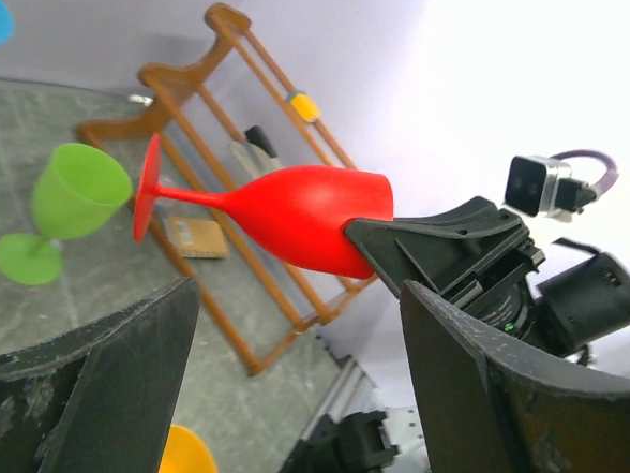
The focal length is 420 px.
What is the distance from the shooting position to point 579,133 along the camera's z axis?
0.677m

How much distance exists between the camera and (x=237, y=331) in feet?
2.284

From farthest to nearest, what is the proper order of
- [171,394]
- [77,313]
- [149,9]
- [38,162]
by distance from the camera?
[149,9] > [38,162] > [77,313] > [171,394]

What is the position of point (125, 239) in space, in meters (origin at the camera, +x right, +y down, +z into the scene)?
(-0.288, 0.005, 0.637)

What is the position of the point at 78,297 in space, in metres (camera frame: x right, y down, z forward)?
(-0.298, 0.077, 0.525)

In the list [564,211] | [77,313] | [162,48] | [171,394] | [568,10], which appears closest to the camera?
[171,394]

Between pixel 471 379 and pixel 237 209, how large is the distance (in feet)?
0.753

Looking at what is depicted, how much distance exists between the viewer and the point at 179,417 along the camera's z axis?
530 millimetres

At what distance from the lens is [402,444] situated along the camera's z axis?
0.553m

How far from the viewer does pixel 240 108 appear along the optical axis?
2.865 ft

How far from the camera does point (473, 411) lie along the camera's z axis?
0.266 feet

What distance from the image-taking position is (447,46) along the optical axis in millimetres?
711

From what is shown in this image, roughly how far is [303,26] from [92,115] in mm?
420

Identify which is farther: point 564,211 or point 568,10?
point 568,10

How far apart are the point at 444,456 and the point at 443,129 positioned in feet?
2.343

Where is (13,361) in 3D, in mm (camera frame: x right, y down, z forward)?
(-53, 22, 73)

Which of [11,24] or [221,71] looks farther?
[221,71]

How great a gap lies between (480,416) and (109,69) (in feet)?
2.913

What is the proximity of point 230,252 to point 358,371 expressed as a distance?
0.370m

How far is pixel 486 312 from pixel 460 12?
593mm

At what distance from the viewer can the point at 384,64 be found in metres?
0.752

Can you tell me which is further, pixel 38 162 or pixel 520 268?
pixel 38 162

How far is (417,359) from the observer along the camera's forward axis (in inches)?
4.62
